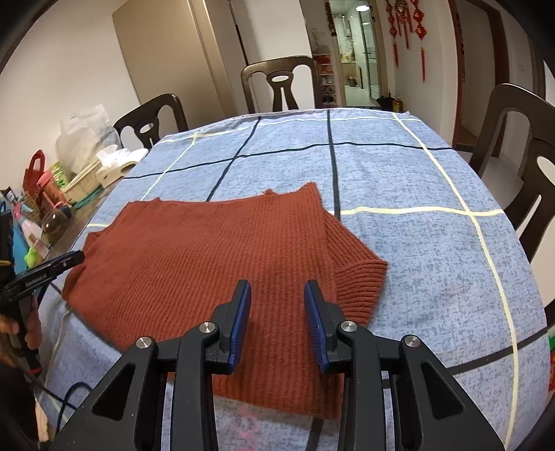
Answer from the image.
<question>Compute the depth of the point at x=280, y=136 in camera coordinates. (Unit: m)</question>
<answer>0.373 m</answer>
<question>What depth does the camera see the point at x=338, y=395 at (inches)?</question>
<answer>3.5 in</answer>
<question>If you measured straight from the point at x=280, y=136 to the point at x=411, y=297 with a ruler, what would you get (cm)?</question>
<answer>34.6 cm</answer>
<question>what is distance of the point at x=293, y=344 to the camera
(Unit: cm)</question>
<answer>11.9 cm</answer>
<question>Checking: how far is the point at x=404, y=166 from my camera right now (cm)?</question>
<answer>23.8 cm</answer>
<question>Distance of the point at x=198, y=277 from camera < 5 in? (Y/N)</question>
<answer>N</answer>
